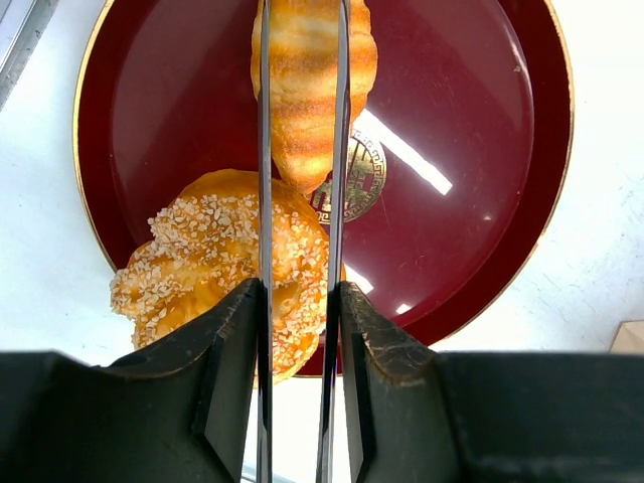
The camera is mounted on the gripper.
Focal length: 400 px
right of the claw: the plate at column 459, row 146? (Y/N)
Y
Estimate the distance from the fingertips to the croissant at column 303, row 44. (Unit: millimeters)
~109 millimeters
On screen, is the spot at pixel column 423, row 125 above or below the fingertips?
above
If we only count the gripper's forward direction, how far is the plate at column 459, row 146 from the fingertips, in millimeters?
~136 millimeters
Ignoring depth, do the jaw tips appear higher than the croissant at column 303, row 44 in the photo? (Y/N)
N
